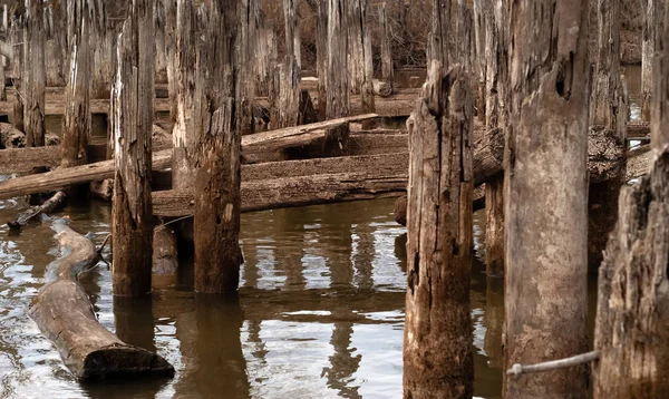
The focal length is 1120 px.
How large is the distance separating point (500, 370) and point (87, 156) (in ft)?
25.5

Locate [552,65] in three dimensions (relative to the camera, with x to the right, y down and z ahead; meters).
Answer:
(0.99, -0.61, 5.05)

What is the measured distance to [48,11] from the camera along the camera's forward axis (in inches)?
894

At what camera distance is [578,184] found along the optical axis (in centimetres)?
508

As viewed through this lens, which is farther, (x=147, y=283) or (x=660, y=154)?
(x=147, y=283)

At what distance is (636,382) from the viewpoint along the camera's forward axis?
14.0ft

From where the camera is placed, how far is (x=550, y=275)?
5.01 meters

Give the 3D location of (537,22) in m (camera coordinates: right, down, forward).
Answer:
(0.92, -0.79, 5.02)

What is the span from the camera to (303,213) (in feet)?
41.1

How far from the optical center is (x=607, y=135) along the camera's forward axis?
8.65 metres

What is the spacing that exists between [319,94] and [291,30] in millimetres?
2980

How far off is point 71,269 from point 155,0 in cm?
970

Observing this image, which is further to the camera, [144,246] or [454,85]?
[144,246]

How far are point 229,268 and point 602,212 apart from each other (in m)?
2.95

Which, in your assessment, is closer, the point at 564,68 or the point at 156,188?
the point at 564,68

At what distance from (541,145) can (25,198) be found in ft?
31.5

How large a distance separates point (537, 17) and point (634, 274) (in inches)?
54.7

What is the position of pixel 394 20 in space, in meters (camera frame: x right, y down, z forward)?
(1.66, -4.98, 31.03)

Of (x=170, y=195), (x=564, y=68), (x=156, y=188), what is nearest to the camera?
(x=564, y=68)

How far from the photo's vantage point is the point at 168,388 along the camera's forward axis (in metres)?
6.45

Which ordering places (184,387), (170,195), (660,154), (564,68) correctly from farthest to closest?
(170,195), (184,387), (564,68), (660,154)

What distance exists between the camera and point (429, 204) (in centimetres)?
543

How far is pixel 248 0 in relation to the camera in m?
16.4
